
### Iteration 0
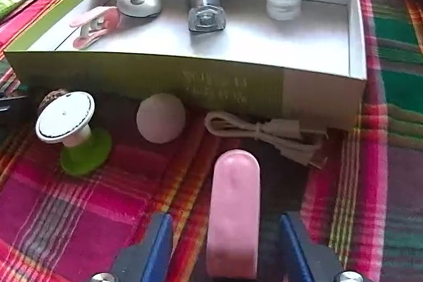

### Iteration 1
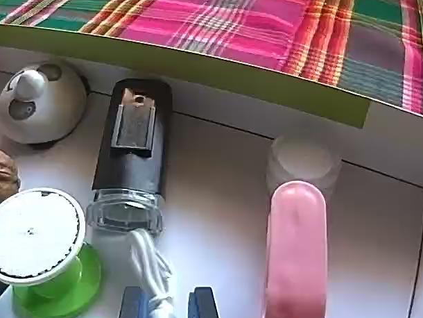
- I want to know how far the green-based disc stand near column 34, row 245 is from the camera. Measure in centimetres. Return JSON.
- {"result_cm": 11.9}
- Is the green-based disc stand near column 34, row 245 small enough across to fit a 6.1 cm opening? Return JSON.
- {"result": true}
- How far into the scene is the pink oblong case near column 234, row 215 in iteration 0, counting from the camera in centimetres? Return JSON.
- {"result_cm": 10.9}
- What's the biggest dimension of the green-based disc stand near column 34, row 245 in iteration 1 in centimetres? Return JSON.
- {"result_cm": 4.4}
